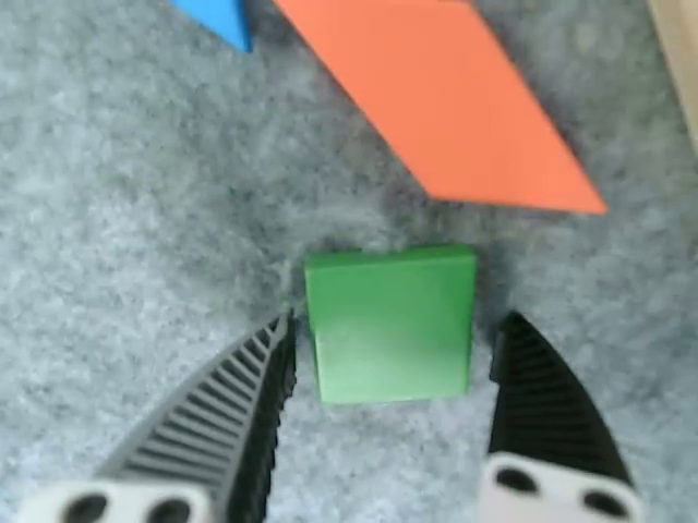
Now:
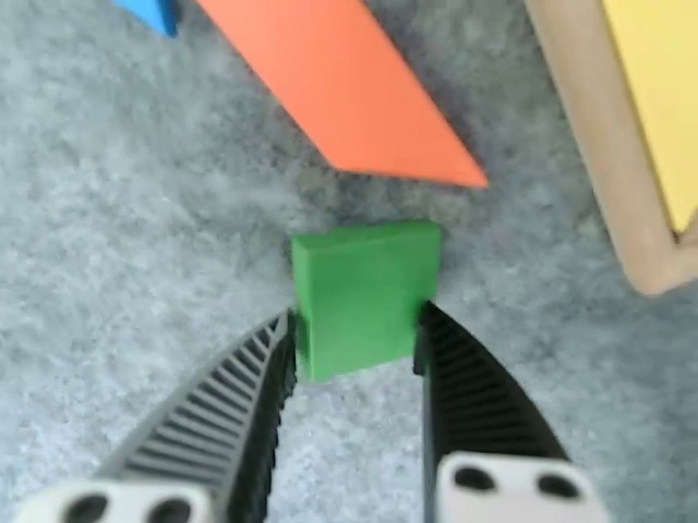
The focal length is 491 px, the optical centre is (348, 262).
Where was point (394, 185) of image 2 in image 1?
[490, 213]
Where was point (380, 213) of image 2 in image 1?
[469, 241]
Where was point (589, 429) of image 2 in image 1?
[692, 474]
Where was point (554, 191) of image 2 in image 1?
[669, 214]
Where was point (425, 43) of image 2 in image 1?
[532, 52]
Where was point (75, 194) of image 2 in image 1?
[129, 231]
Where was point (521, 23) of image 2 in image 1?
[644, 27]
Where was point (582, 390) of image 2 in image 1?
[686, 431]
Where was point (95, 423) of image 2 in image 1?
hidden
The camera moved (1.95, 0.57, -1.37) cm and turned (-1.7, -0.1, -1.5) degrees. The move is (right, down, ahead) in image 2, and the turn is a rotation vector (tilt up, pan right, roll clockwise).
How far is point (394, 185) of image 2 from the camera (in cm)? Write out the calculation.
Match in image 1: (490, 213)
Lens distortion: small
Without the rotation = (490, 213) rotated by (1.7, 0.1, 1.5) degrees = (493, 202)
Shift in x = 493 - 394 = 99 px
Pixels from centre = 493 - 348 = 145 px
Depth = (focal length · move right - pixels from centre · move ahead) / shift = (491 · 1.95 - 145 · (-1.37)) / 99 = (957.45 - (-198.65)) / 99 = 1156.1 / 99 = 11.7 cm
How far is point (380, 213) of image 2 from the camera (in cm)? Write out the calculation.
Match in image 1: (469, 241)
Lens distortion: small
Without the rotation = (469, 241) rotated by (1.7, 0.1, 1.5) degrees = (471, 230)
Shift in x = 471 - 380 = 91 px
Pixels from centre = 471 - 348 = 123 px
Depth = (focal length · move right - pixels from centre · move ahead) / shift = (491 · 1.95 - 123 · (-1.37)) / 91 = (957.45 - (-168.51)) / 91 = 1125.96 / 91 = 12.4 cm
